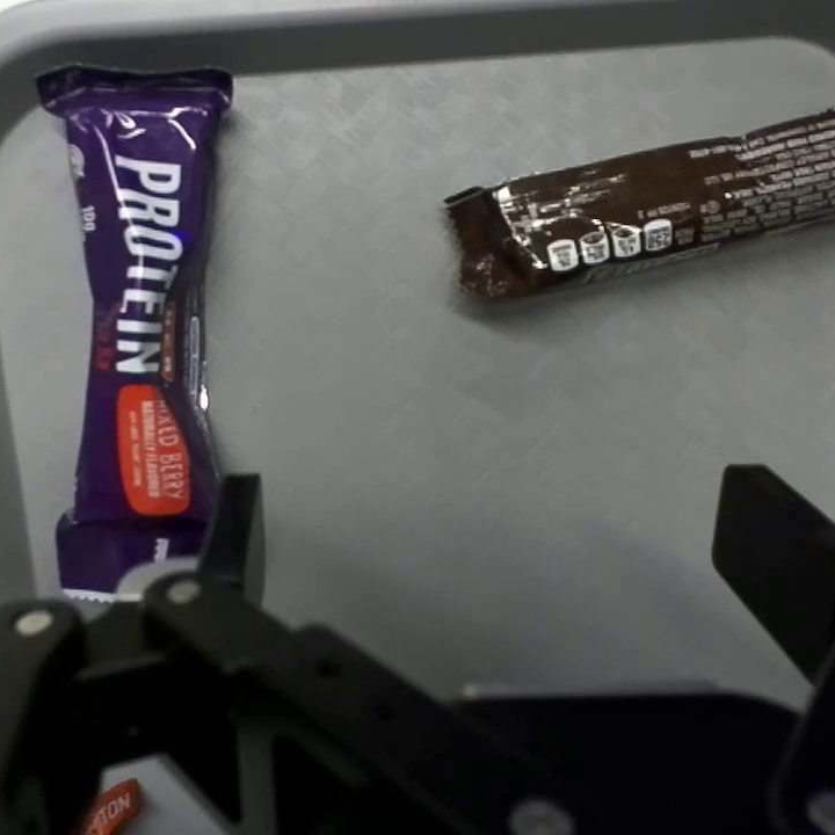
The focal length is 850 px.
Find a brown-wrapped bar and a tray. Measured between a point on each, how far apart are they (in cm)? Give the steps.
Brown-wrapped bar: pixel (706, 198), depth ≈ 22.2 cm
Tray: pixel (394, 405), depth ≈ 25.6 cm
Offset in the image plane ≈ 9.6 cm
Depth offset = 25.6 - 22.2 = 3.4 cm
Total distance = sqrt(offset in the image plane^2 + depth offset^2) = sqrt(9.6^2 + 3.4^2) = 10.2 cm
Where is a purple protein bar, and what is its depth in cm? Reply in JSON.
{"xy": [143, 291], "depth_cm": 21.5}
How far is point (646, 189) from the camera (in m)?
0.222
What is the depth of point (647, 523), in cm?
26.7
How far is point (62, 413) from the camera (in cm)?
25.0
